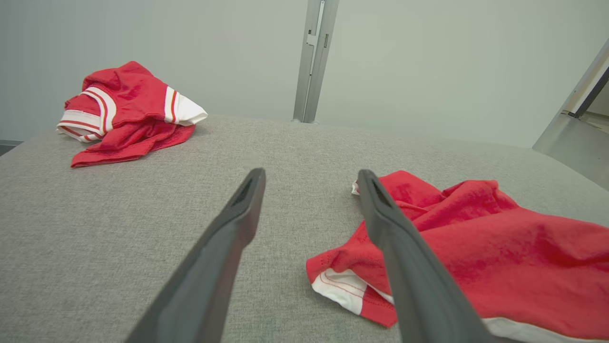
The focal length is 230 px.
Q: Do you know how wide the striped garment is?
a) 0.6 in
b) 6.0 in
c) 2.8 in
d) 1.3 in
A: b)
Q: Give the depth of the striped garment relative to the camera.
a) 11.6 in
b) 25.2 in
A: a)
